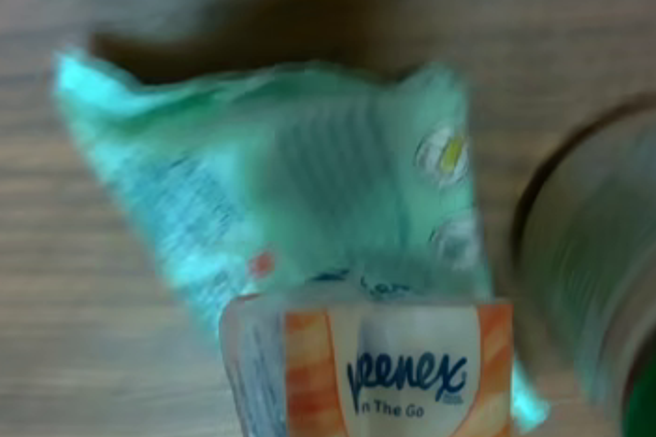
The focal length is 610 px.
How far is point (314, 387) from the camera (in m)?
0.087
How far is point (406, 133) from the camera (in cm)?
10.7
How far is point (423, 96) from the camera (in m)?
0.105
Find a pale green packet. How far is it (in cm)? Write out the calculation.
Location: (283, 170)
Opposite edges: (115, 198), (467, 151)
Span in the image = sqrt((467 - 115)^2 + (198 - 151)^2) = 355 px
Actual span ≈ 6.8 cm
Depth = focal length * actual span / span in the image = 610 * 6.8 / 355 = 11.7 cm
